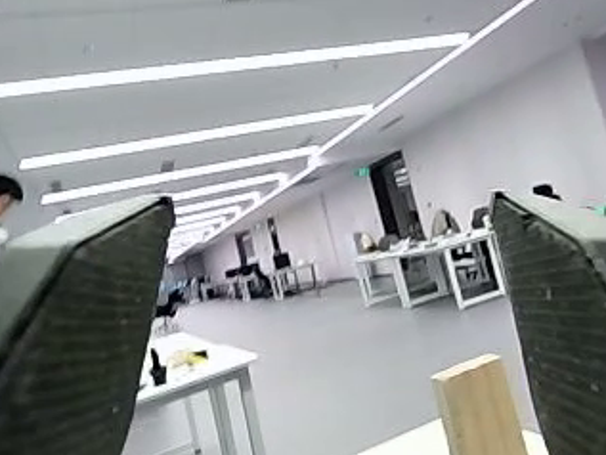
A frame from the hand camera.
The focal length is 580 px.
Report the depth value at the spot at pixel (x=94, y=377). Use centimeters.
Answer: 8 centimeters
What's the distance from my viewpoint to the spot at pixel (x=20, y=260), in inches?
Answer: 3 inches
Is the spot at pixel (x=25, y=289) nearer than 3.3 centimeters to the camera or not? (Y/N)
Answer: N
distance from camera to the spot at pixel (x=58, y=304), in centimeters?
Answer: 7 centimeters
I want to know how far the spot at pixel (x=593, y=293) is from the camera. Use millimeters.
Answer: 66 millimeters
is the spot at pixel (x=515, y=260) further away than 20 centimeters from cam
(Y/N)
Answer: N
